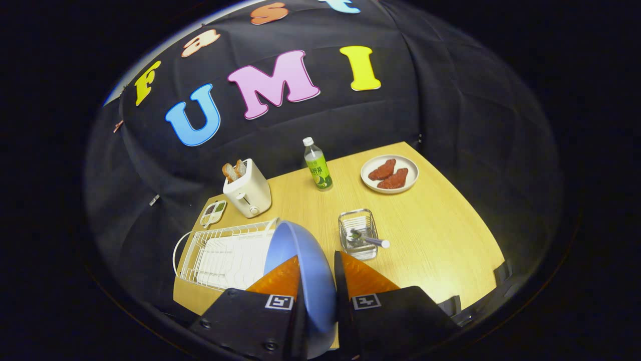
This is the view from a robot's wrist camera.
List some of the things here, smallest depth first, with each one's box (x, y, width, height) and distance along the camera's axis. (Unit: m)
1. white wire dish rack: [173, 217, 107, 74], 0.419 m
2. green plastic bottle: [303, 137, 30, 54], 0.491 m
3. colorful foam letter: [228, 50, 92, 69], 0.495 m
4. white toaster: [223, 158, 48, 60], 0.511 m
5. bread slice: [222, 163, 16, 20], 0.523 m
6. bread slice: [234, 159, 12, 19], 0.532 m
7. white plate: [361, 155, 58, 39], 0.594 m

